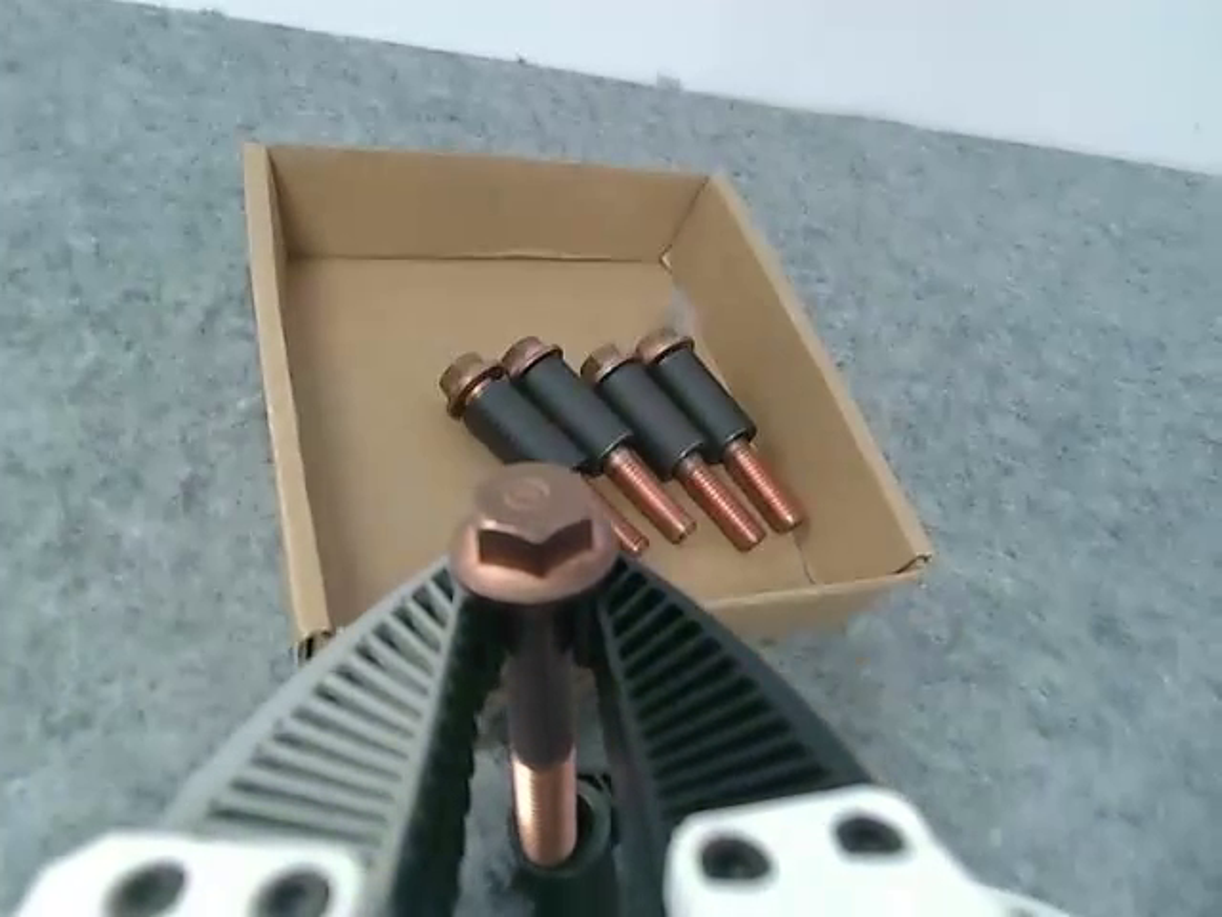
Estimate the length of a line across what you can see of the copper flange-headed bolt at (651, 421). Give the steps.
Actual size: about 7.7 cm
Endpoints: (592, 352), (756, 544)
Size in the image = sqrt((756 - 592)^2 + (544 - 352)^2) = 253 px
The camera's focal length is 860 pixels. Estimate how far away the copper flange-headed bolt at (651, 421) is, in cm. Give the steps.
Depth = focal length * actual size / size in the image = 860 * 7.7 / 253 = 26.2 cm
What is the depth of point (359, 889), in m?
0.07
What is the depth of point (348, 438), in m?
0.24
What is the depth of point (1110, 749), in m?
0.26
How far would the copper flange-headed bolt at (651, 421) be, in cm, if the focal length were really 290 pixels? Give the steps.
Depth = focal length * actual size / size in the image = 290 * 7.7 / 253 = 8.8 cm
